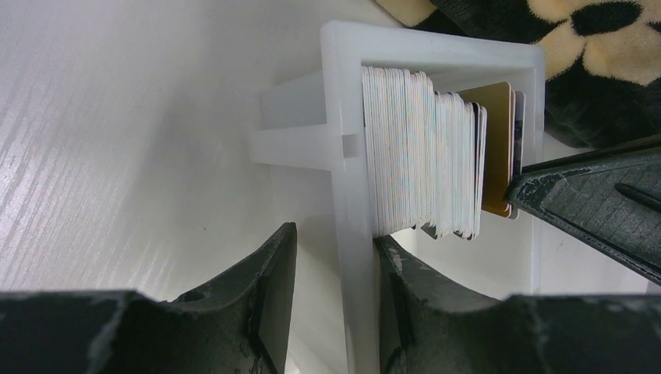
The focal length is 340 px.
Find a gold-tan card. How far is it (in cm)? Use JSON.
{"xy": [496, 148], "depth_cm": 13.9}
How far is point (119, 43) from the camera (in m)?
0.129
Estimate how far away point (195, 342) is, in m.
0.047
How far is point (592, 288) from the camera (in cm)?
42.9
